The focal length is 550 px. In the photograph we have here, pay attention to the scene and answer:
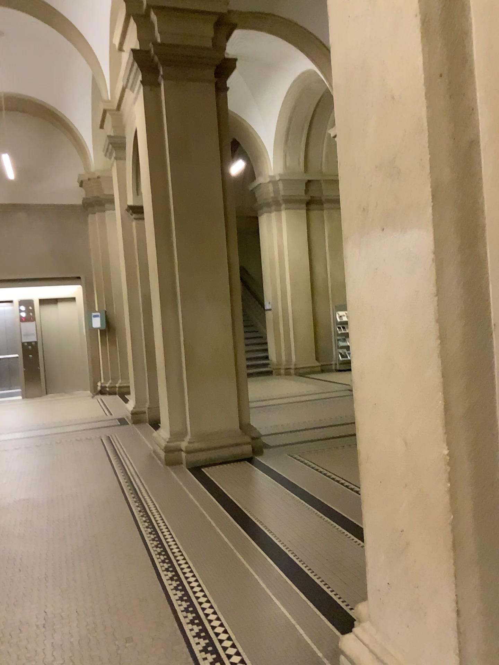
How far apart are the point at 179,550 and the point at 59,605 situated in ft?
2.66

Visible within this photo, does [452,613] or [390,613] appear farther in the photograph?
[390,613]

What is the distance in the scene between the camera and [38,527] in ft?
13.3

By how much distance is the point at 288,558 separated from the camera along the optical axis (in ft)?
10.8

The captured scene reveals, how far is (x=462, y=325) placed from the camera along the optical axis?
1.61 m

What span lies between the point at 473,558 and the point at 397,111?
1.36m

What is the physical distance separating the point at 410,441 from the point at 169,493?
328 cm

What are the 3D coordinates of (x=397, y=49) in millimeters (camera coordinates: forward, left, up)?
(1682, -454, 840)

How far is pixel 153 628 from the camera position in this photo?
2.66m

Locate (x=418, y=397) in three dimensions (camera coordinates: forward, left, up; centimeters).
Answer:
(172, -53, -22)

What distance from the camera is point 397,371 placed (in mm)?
1817

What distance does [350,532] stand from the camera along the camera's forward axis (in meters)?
3.63

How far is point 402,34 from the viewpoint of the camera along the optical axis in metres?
1.66

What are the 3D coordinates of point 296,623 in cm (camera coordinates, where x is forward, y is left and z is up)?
(262, -23, -141)

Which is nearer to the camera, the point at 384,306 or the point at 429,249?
the point at 429,249

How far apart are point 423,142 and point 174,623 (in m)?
2.42

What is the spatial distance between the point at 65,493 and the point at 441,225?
420 centimetres

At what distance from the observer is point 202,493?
15.1 ft

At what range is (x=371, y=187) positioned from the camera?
6.14 ft

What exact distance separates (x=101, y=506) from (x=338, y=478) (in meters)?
1.97
